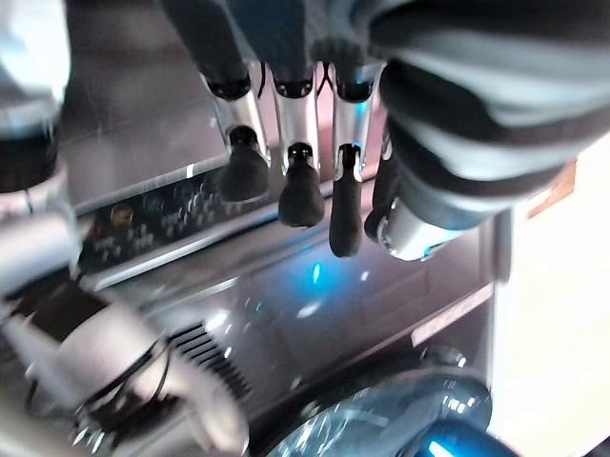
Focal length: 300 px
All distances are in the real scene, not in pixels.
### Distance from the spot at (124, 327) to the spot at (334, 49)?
28.1 cm.

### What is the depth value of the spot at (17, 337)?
23.8 cm.

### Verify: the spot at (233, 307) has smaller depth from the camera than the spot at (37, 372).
No.

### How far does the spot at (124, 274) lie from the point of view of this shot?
39.8 cm.

